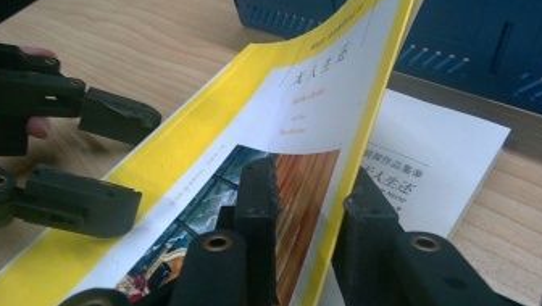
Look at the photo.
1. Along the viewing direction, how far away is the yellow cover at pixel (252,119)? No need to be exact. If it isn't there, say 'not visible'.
18 cm
